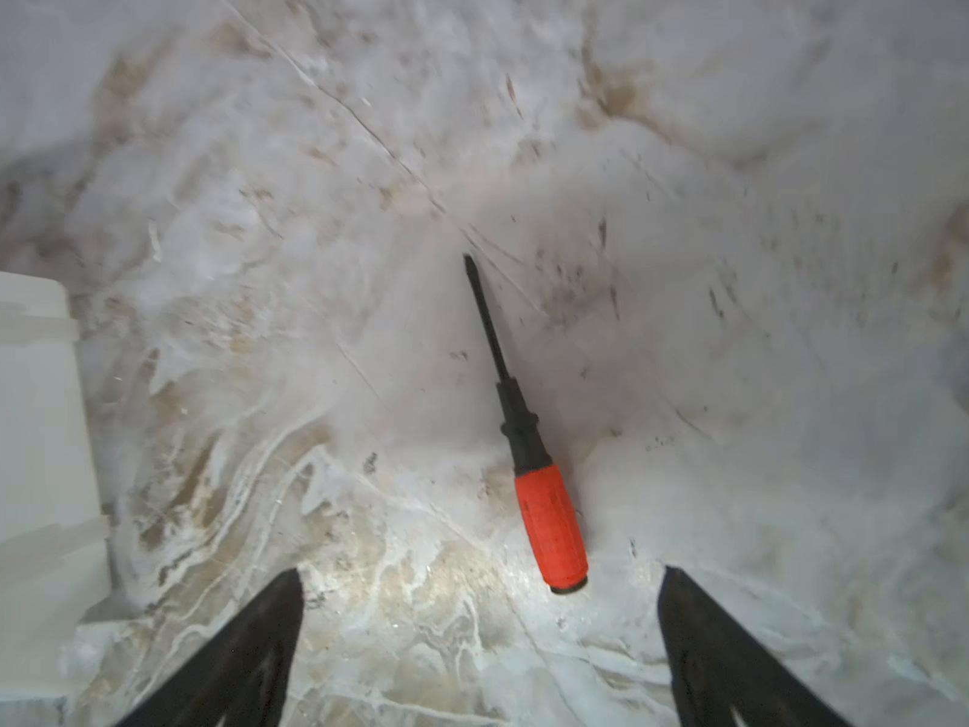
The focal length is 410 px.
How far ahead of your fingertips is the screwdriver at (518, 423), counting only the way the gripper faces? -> 2.6 in.
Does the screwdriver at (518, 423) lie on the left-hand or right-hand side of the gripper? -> Right.
